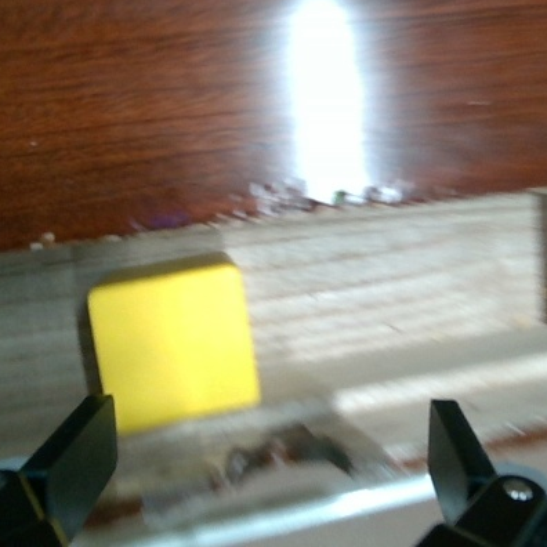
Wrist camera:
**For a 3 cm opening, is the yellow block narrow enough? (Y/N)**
N

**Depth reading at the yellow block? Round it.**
That's 19 cm.

